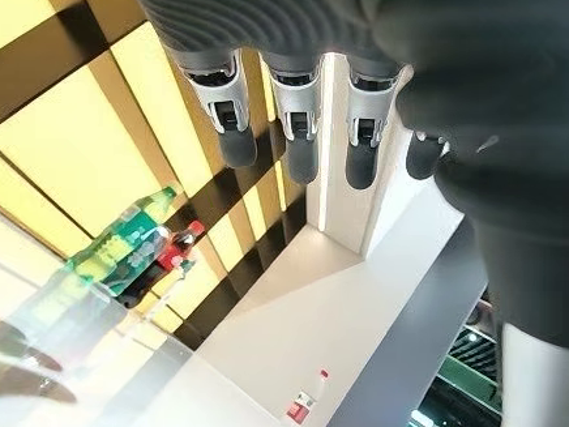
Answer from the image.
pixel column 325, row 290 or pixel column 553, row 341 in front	pixel column 553, row 341
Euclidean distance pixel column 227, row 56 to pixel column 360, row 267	1.211 meters
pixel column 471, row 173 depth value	0.067 meters
